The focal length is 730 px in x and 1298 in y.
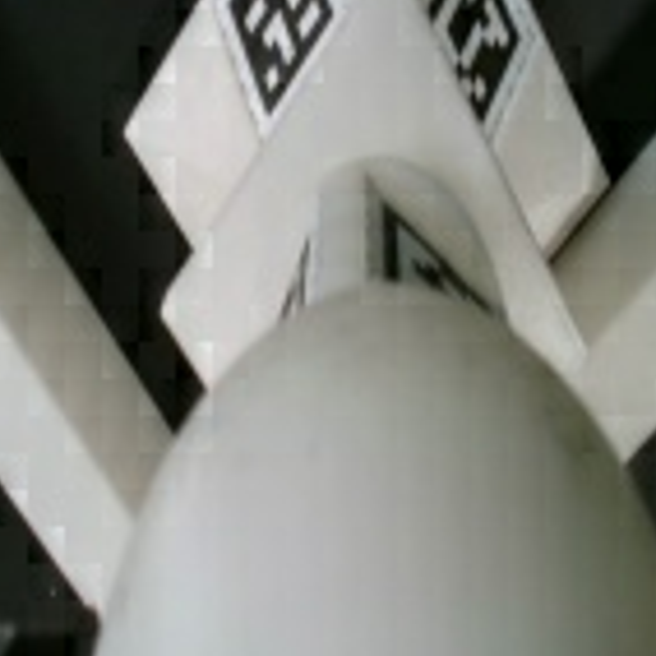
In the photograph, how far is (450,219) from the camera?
0.407ft

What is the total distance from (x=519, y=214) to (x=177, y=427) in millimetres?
115

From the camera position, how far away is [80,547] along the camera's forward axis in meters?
0.185

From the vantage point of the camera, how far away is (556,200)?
181mm

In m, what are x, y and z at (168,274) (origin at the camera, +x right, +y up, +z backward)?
(-0.043, 0.008, -0.198)

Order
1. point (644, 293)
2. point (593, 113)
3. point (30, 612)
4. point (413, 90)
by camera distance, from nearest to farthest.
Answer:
point (413, 90)
point (644, 293)
point (593, 113)
point (30, 612)

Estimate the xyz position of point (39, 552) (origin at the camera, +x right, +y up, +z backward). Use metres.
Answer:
(-0.087, -0.038, -0.223)

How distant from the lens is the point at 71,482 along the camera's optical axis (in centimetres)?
18.0

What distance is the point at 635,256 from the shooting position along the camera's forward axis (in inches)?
6.69

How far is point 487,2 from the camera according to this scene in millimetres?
172

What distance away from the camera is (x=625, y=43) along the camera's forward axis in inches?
7.13

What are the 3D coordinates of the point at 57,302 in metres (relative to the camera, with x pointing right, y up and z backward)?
(-0.069, 0.004, -0.187)

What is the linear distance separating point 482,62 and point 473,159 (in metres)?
0.050

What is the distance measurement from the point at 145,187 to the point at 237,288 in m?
0.067

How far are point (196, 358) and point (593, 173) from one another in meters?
0.104

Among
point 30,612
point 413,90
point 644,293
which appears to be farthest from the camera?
point 30,612

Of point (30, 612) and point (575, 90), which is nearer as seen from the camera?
point (575, 90)

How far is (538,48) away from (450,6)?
24 millimetres

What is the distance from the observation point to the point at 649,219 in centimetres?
17.1

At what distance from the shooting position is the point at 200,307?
5.41 inches

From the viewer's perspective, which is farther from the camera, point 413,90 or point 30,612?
point 30,612

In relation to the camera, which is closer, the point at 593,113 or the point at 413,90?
the point at 413,90
